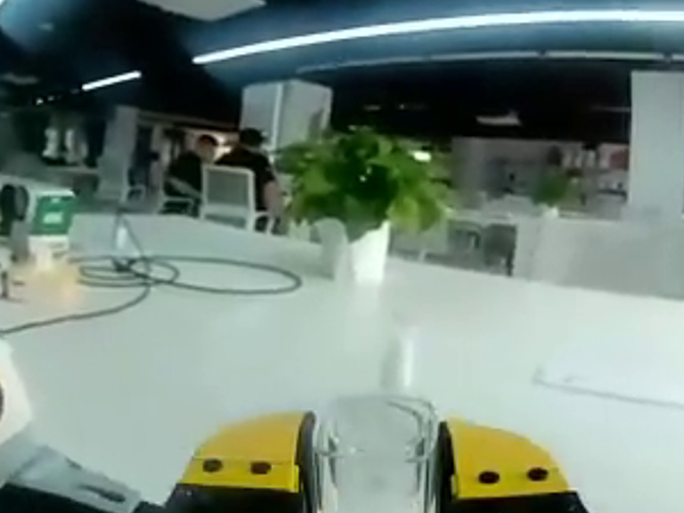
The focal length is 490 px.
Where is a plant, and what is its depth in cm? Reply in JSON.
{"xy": [363, 178], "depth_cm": 90.3}
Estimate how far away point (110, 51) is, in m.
4.621
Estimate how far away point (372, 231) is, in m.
0.967
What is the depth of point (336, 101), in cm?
540.4
